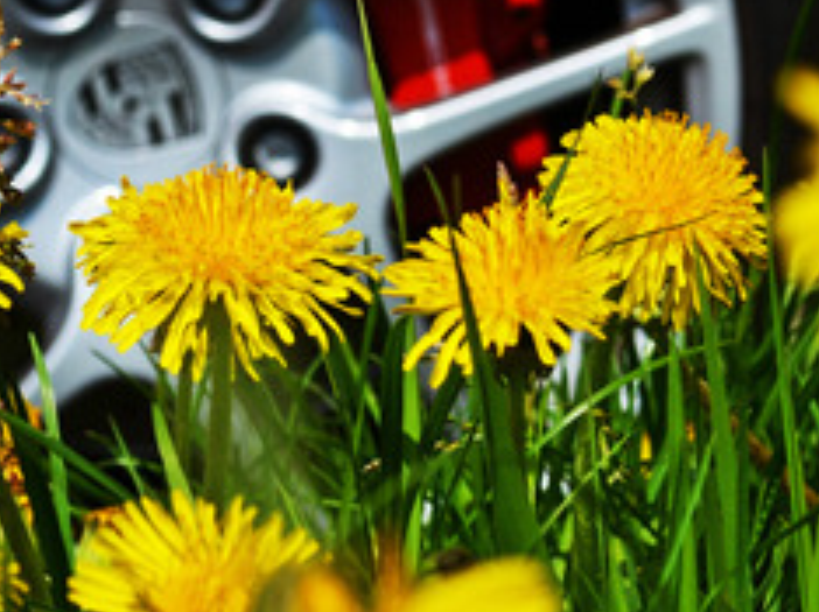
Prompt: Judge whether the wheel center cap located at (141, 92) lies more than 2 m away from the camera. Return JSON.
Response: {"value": false}

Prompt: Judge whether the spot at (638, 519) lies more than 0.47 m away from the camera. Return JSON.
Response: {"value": true}

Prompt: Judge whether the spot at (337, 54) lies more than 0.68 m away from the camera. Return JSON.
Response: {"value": true}

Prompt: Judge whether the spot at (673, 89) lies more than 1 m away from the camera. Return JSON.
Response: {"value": true}

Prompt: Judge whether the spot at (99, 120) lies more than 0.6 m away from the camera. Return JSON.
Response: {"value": true}

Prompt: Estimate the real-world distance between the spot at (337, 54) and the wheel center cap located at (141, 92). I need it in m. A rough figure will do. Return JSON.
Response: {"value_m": 0.1}

